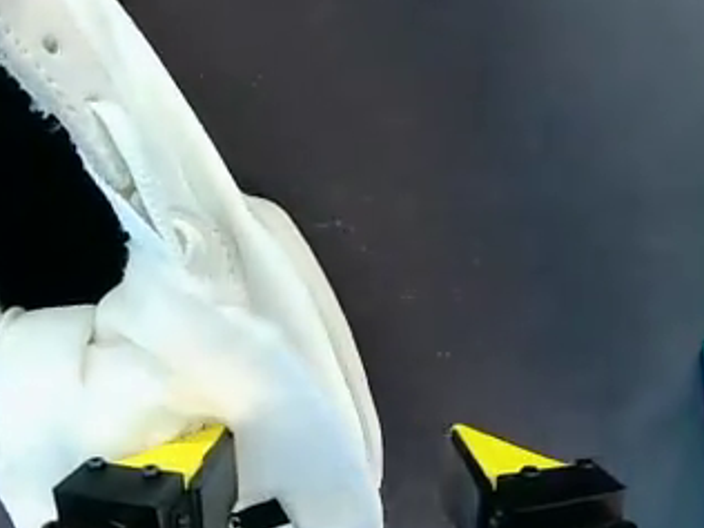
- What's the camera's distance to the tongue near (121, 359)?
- 95 millimeters
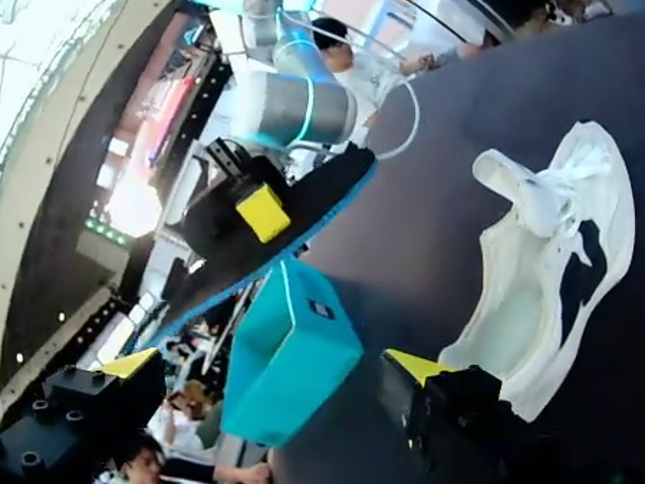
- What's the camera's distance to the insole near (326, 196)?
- 183 millimeters
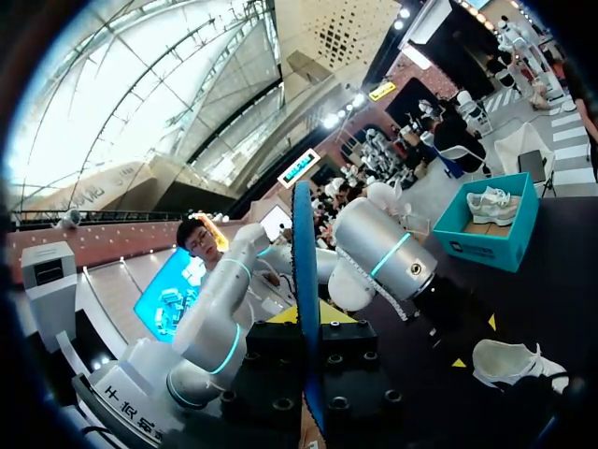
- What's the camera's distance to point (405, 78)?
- 4492 millimeters
